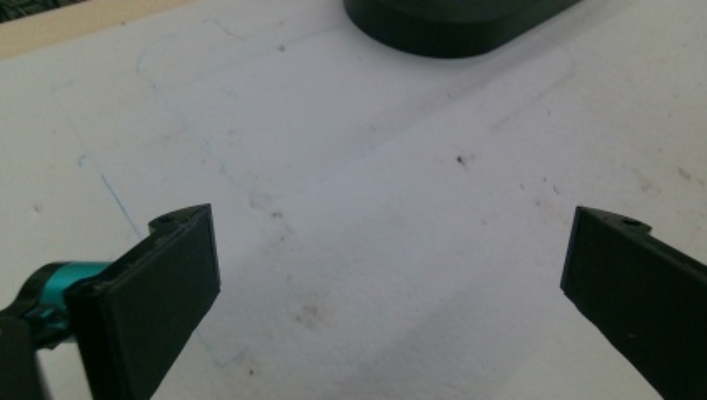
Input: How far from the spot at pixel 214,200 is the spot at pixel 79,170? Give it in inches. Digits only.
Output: 3.1
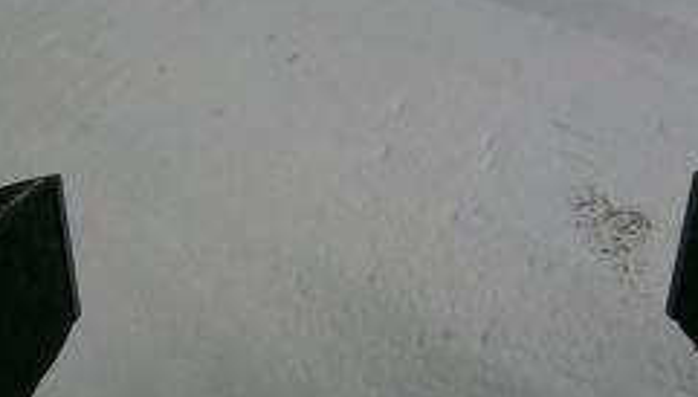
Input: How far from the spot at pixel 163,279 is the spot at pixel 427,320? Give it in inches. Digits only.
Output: 2.5
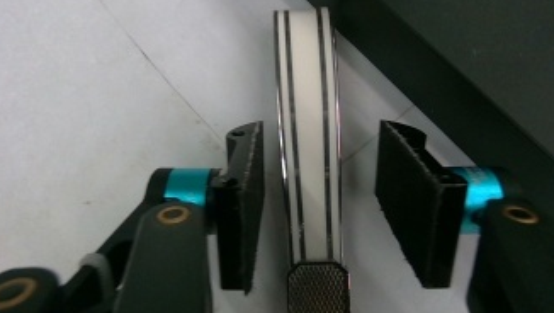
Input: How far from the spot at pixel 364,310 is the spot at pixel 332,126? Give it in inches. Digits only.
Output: 2.0
